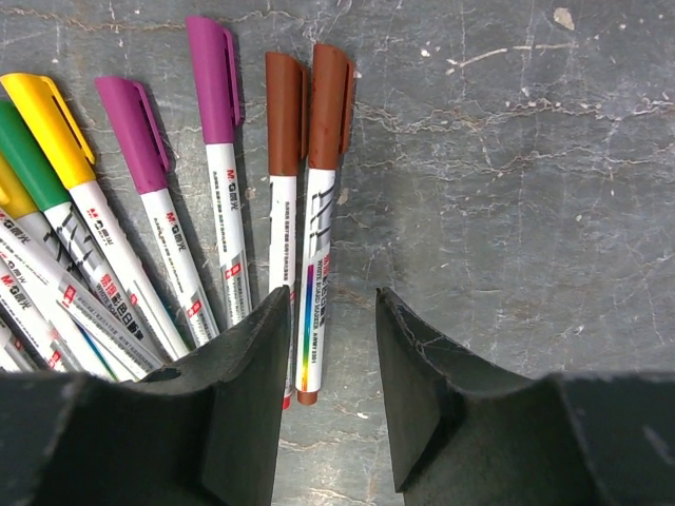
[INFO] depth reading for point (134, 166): 0.147 m
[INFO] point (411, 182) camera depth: 0.160 m
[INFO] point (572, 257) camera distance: 0.169 m
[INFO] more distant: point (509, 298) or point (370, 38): Point (509, 298)
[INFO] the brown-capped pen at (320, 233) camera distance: 0.155 m
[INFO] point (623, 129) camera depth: 0.156 m
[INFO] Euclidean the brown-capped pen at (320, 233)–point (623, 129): 0.123 m
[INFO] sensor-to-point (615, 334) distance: 0.179 m
